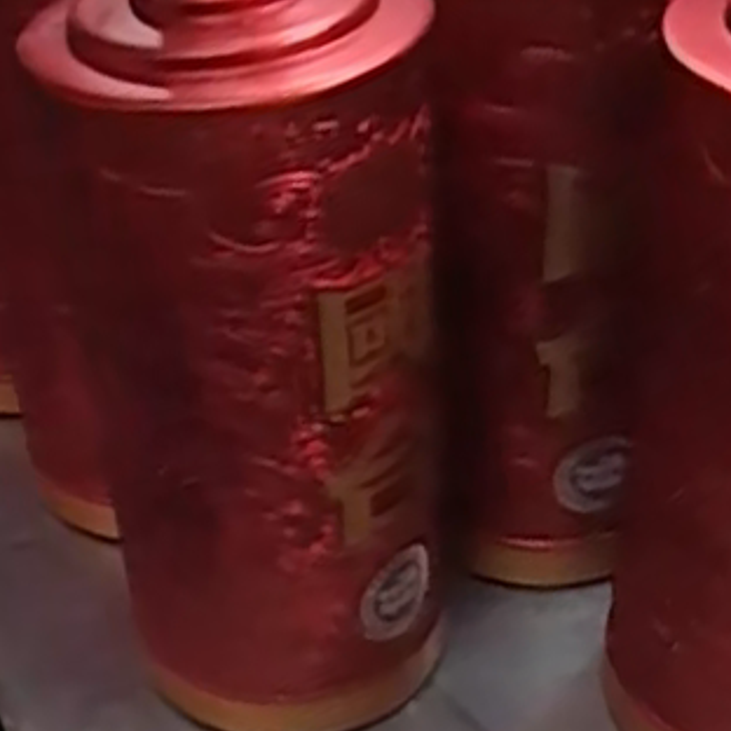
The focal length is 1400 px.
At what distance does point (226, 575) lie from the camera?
328 mm

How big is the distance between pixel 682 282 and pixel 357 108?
8.0 centimetres

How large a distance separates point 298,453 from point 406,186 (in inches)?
2.41

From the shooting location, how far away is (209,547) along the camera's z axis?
12.82 inches

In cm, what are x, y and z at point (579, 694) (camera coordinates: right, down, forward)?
(5.6, 8.6, 36.5)

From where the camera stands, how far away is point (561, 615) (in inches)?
15.56

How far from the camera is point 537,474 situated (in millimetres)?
384

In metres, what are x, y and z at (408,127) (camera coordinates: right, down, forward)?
(0.009, -0.049, 0.295)

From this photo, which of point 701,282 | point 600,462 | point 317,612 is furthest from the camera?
point 600,462

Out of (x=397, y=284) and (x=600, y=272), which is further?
(x=600, y=272)

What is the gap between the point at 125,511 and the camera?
0.352 metres

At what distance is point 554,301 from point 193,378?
9.9 centimetres

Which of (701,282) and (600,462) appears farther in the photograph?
(600,462)

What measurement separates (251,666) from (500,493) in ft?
0.295

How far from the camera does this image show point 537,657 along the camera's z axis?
1.247 ft

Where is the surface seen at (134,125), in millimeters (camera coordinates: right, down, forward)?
(-45, -46, 273)

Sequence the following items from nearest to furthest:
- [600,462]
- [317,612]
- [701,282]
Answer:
[701,282]
[317,612]
[600,462]

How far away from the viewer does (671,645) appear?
32.7cm

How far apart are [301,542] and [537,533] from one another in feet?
0.325

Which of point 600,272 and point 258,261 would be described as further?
point 600,272

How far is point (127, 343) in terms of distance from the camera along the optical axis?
0.315 metres

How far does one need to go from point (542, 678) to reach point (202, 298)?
153 millimetres

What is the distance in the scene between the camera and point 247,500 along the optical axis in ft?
1.025
